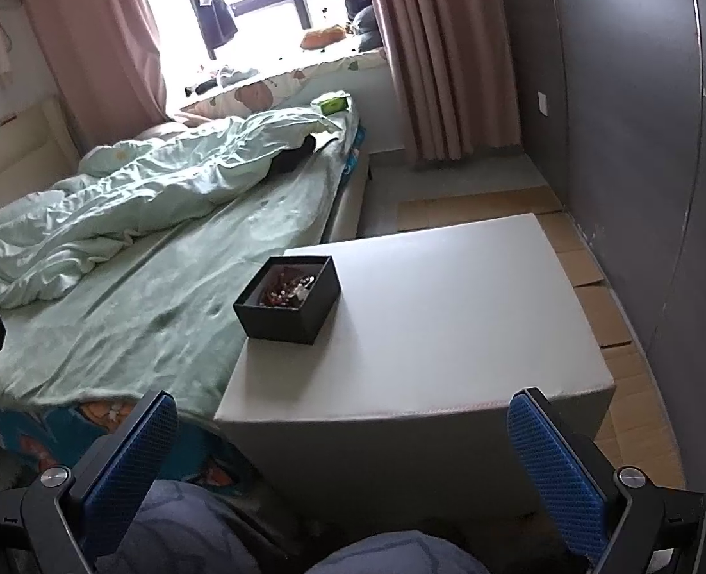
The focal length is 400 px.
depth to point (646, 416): 68 cm.
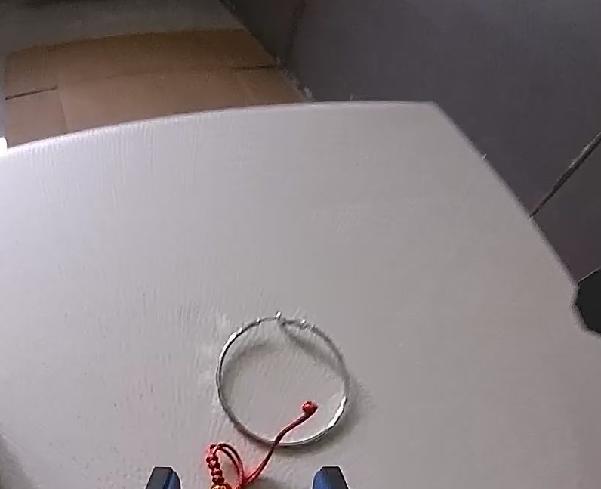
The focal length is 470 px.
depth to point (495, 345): 21 cm.
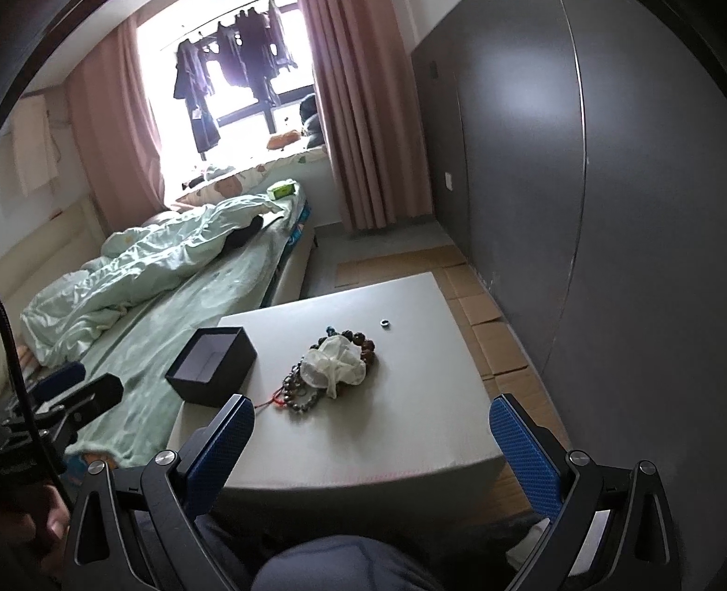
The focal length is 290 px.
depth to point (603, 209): 38 cm.
